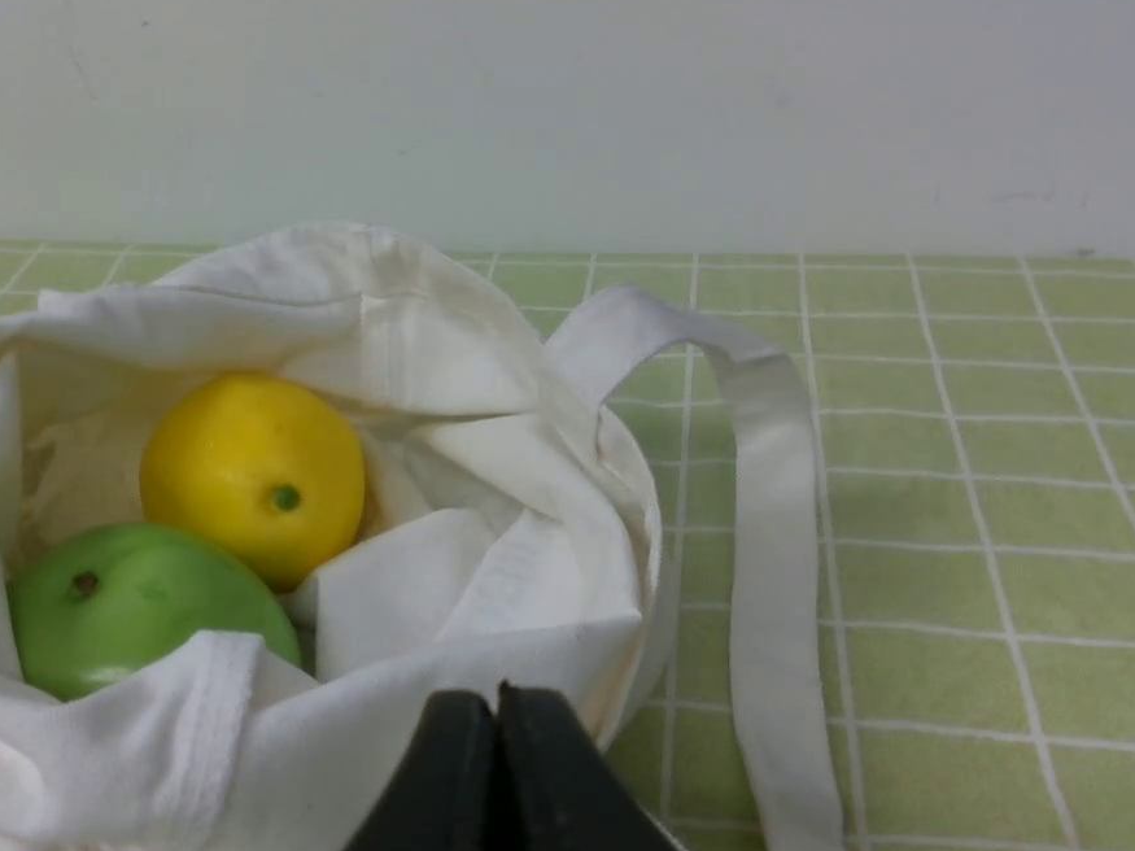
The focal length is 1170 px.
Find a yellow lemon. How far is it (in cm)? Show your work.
Location: (250, 467)
Endpoints: (163, 419), (359, 526)
Apparent size = √((359 − 163)² + (526 − 419)²) = 223 px
True size ≈ 6.0 cm
Distance = focal length × true size / apparent size = 1170 × 6.0 / 223 = 31.5 cm
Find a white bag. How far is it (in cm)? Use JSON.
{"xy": [169, 795], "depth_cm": 21.1}
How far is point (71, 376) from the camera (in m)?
0.314
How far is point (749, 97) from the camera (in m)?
0.526
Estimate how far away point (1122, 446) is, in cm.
42.9
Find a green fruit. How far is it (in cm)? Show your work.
Location: (135, 584)
Endpoints: (12, 623), (265, 586)
Apparent size = √((265 − 12)² + (623 − 586)²) = 256 px
True size ≈ 5.8 cm
Distance = focal length × true size / apparent size = 1170 × 5.8 / 256 = 26.5 cm
